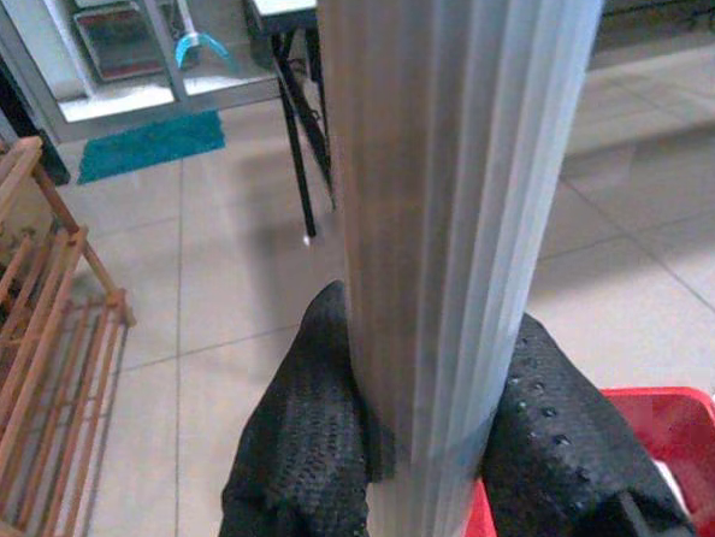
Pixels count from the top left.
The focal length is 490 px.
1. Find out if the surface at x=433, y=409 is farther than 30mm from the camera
Yes
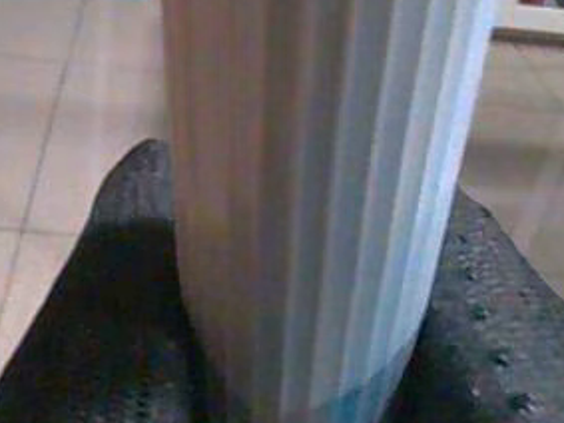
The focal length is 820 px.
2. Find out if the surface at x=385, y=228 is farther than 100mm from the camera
No
